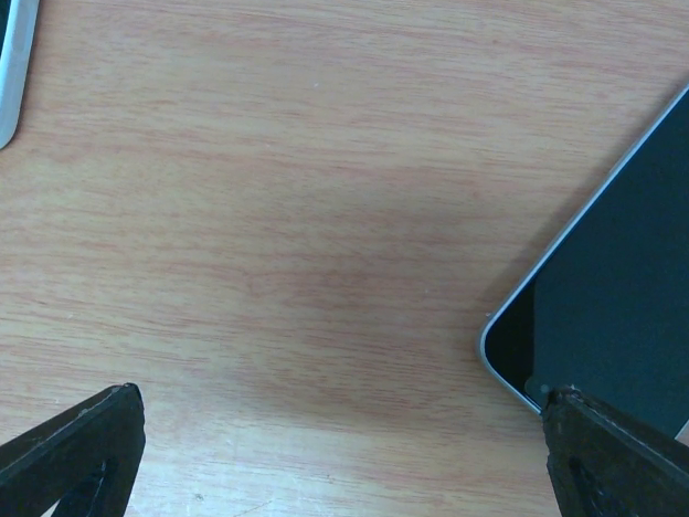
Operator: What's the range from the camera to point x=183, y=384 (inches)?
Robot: 6.3in or so.
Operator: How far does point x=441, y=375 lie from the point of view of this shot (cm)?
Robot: 15.8cm, roughly.
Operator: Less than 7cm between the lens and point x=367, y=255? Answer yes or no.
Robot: no
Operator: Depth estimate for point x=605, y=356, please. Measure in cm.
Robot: The camera is 14.9cm from point x=605, y=356.
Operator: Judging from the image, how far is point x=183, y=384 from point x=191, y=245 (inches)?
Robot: Best guess: 2.1in.
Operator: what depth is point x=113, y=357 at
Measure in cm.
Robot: Its depth is about 16.2cm.
